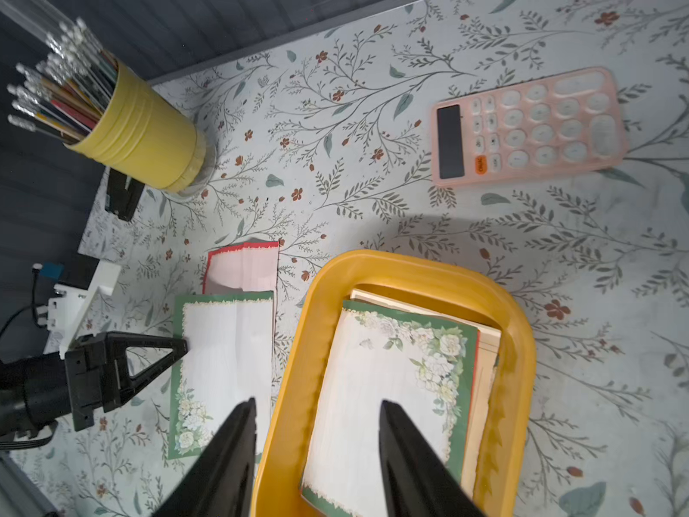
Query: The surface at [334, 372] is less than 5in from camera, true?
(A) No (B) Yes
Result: A
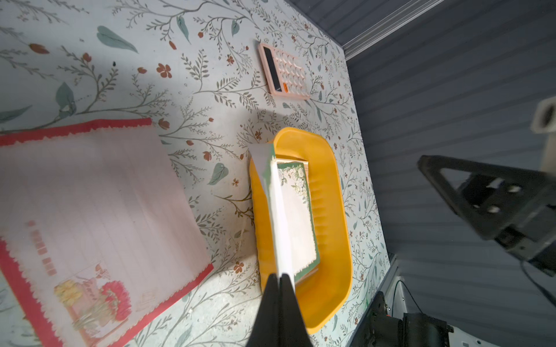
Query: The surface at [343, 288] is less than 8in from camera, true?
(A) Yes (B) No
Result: B
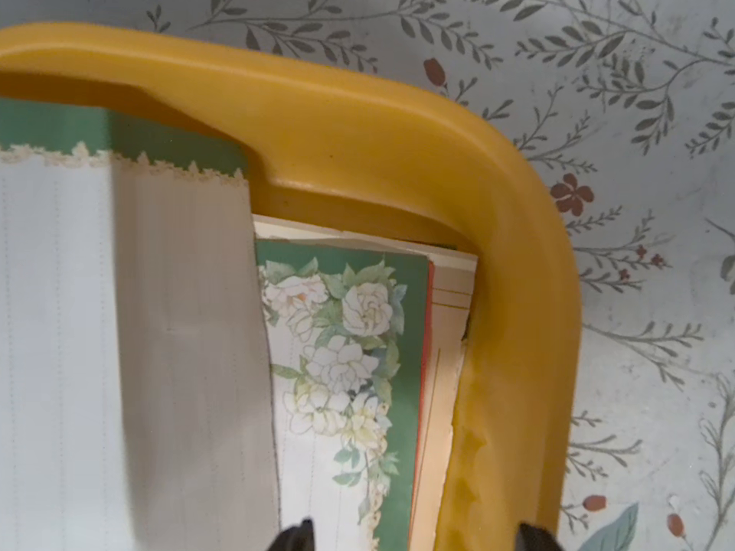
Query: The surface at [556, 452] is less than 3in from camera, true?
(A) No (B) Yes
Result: A
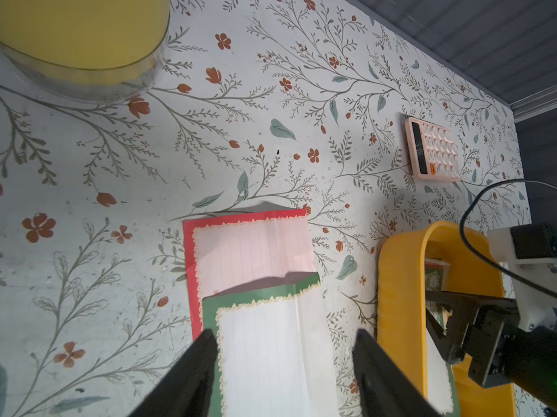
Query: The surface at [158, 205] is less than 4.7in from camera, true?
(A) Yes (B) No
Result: B
